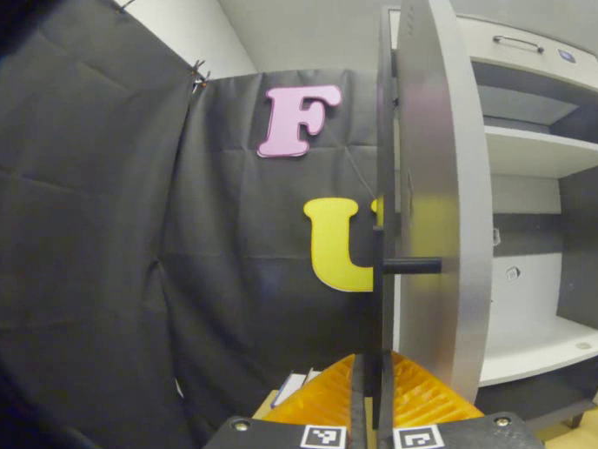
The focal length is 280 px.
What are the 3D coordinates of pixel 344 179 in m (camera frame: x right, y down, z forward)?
(0.130, -0.149, 0.793)

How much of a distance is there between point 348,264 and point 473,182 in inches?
26.91

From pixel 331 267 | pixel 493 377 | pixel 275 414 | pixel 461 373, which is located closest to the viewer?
pixel 275 414

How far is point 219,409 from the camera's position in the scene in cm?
78.0

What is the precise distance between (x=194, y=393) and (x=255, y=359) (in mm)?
328

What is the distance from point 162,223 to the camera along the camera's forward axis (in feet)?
2.734

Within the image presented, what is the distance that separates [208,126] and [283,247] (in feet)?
1.721

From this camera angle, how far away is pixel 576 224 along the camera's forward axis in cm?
41.2

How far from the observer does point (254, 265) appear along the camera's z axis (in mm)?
804

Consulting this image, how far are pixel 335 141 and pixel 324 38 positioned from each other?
1431 millimetres

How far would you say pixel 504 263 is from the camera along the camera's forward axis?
1.701 ft

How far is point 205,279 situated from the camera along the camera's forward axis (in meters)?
0.814

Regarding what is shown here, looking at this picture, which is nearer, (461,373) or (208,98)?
(461,373)

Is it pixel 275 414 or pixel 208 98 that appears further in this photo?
pixel 208 98

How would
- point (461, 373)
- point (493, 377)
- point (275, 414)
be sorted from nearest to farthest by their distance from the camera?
point (275, 414) < point (461, 373) < point (493, 377)

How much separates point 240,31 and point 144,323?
2017mm

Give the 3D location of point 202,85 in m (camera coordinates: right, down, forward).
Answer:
(-0.396, -0.569, 0.885)

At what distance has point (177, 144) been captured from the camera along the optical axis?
2.814 feet

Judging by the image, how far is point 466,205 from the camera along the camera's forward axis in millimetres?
108

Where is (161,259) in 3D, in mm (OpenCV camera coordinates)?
(-457, 126, 825)

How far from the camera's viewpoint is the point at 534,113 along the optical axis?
1.514 ft

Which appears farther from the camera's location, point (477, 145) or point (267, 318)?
point (267, 318)

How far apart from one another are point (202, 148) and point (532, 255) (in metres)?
1.023
